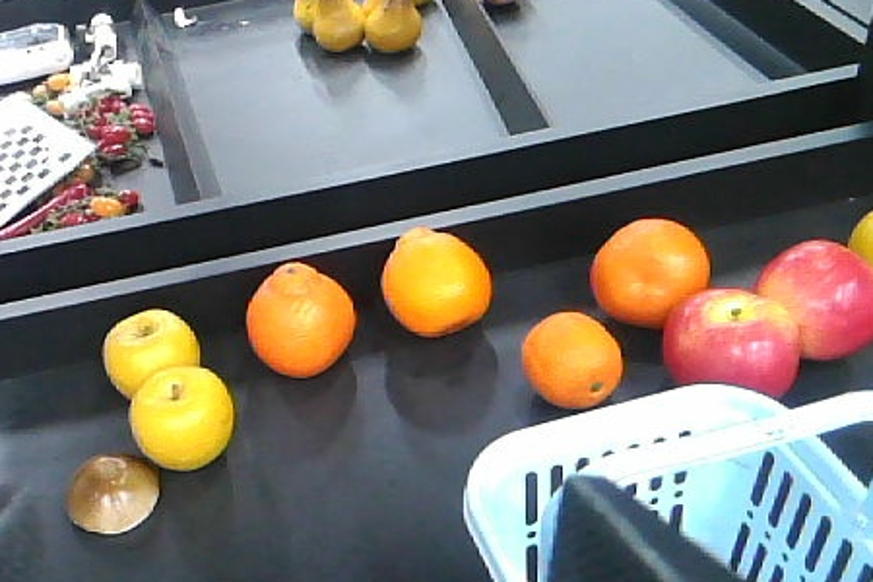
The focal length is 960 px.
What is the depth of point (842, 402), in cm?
41.7
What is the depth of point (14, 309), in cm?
84.4
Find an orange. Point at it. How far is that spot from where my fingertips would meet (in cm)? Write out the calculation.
Where the fingertips would meet: at (303, 547), depth ≈ 12.0 cm
Orange: at (435, 282), depth ≈ 79.0 cm
Ahead = object depth - fingertip depth = 79.0 - 12.0 = 67.0 cm
Right of the fingertips ≈ 11.0 cm
Down from the fingertips ≈ -5.1 cm
Total distance = √(ahead² + right² + down²) = √(67.0² + 11.0² + (-5.1)²) = 68.1 cm
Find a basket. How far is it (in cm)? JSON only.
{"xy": [808, 530], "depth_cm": 53.1}
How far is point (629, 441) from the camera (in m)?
0.56
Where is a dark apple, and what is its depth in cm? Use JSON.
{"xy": [724, 334], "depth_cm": 69.1}
